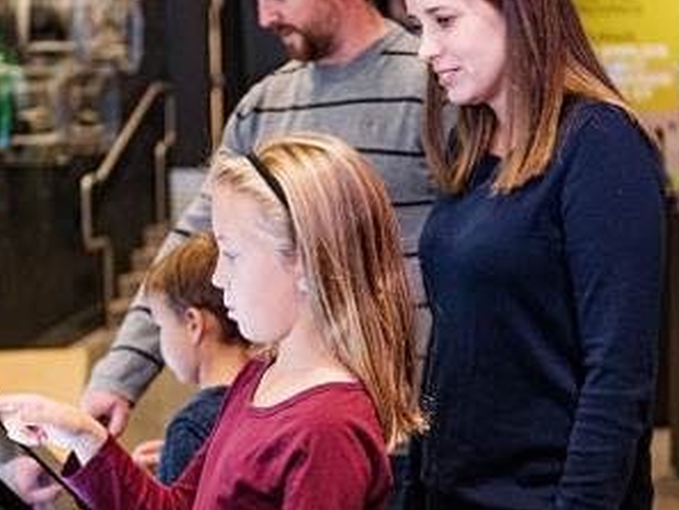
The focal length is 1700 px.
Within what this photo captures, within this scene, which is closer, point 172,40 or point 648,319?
point 648,319

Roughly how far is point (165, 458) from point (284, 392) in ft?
2.66

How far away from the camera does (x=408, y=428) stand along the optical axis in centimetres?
183

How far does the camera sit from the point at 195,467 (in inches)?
78.4

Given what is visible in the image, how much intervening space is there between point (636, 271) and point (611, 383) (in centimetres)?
14

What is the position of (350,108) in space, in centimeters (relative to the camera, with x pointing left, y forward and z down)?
(-2, 277, -24)

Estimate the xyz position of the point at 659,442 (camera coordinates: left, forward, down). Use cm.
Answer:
(-132, 696, 77)

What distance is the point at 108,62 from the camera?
29.1 ft

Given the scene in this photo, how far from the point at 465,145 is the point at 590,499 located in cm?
51

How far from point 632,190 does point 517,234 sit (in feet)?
0.49

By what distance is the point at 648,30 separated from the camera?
1147cm

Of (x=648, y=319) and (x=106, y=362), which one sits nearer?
(x=648, y=319)

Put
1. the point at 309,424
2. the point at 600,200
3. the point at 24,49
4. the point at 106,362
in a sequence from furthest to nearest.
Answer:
the point at 24,49 > the point at 106,362 > the point at 600,200 > the point at 309,424

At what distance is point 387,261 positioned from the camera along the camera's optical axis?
72.0 inches

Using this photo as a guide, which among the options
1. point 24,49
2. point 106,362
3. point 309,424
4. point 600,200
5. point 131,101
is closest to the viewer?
point 309,424

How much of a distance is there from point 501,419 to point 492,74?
0.43m

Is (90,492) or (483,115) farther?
(483,115)

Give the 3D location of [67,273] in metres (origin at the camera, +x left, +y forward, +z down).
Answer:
(1.32, 8.31, 0.09)

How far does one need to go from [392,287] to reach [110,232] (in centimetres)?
762

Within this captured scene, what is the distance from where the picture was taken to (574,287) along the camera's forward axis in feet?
6.74

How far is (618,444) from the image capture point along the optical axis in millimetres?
2003

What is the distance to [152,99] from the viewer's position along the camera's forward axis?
32.3 feet

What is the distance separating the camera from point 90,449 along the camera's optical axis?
6.03 feet
